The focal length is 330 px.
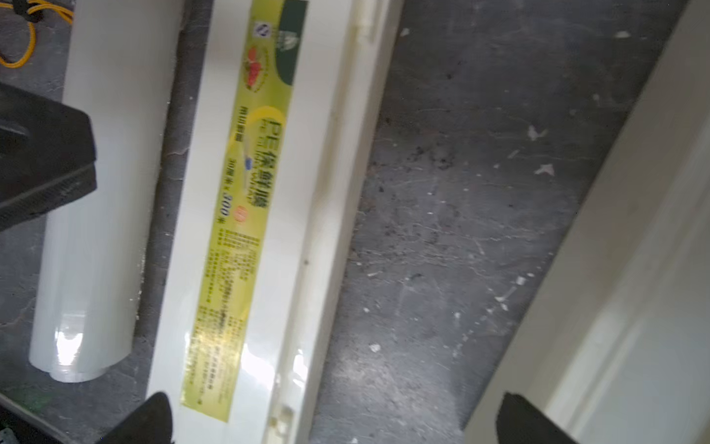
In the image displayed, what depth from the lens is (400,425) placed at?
25.3cm

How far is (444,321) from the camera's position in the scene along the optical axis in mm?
244

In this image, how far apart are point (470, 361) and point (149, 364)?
0.271 metres

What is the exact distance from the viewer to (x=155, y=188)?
0.925 feet

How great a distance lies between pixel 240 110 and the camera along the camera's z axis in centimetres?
16.9

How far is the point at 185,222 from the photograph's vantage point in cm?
17.7

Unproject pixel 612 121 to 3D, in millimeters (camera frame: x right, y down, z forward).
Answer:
(169, -62, 221)

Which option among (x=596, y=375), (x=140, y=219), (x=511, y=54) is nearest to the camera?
(x=596, y=375)

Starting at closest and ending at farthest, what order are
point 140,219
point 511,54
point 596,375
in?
point 596,375 → point 511,54 → point 140,219

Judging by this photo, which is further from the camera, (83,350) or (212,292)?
(83,350)

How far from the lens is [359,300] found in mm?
254

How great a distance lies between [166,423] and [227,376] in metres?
0.093

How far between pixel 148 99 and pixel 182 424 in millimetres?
202

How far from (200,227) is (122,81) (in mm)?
129

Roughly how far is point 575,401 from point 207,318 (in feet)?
0.622

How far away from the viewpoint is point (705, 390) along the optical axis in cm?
15.4

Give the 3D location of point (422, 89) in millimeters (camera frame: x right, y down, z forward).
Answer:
(48, -90, 240)

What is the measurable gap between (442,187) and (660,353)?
0.139 m

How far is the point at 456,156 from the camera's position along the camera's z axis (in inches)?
9.37

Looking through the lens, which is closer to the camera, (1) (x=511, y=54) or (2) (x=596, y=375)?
(2) (x=596, y=375)

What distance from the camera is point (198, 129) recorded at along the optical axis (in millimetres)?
174

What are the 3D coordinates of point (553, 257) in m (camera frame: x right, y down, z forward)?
(0.135, 0.022, 0.230)

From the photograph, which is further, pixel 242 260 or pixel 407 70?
pixel 407 70
